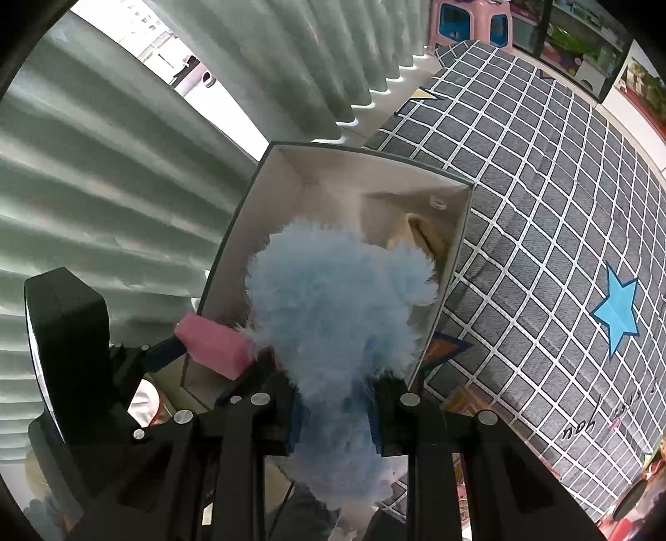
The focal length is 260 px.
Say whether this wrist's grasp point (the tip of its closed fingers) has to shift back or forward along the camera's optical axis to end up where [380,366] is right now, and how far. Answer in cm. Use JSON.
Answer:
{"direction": "back", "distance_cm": 2.9}

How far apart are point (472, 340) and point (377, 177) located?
0.195 metres

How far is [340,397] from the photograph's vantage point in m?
0.092

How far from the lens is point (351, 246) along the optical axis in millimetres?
104

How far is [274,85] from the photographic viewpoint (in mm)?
581

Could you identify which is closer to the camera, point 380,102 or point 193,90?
point 380,102

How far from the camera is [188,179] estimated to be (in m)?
0.580

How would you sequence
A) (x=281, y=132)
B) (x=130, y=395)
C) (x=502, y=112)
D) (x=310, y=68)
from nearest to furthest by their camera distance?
(x=130, y=395) → (x=502, y=112) → (x=310, y=68) → (x=281, y=132)

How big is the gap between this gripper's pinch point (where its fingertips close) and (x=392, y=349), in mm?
37

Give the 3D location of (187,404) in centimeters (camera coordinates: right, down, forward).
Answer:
(-45.1, 36.5, 62.1)

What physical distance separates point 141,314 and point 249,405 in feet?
3.061

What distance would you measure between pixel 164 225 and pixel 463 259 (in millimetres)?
765

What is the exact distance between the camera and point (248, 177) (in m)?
0.749

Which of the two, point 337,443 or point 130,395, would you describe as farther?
point 130,395

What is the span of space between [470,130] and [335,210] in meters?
0.218

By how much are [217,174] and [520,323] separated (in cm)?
80.5

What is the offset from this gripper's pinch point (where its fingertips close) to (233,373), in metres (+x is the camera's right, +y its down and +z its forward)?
(-0.070, 0.023, 0.025)

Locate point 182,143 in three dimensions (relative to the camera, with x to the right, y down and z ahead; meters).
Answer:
(-0.401, -0.367, 0.507)

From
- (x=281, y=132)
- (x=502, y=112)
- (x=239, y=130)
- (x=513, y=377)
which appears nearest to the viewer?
(x=513, y=377)

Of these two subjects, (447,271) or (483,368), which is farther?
(483,368)

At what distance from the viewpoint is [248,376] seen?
5.63 inches

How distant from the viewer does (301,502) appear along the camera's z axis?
14.05 inches

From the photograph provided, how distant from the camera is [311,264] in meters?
0.103

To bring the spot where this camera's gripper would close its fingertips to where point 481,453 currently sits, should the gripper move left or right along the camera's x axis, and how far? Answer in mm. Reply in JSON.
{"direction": "right", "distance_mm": 41}

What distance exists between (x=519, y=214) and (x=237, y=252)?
320 millimetres

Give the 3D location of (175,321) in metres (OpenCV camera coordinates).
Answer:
(-0.658, 0.152, 0.895)

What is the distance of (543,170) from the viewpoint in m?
0.230
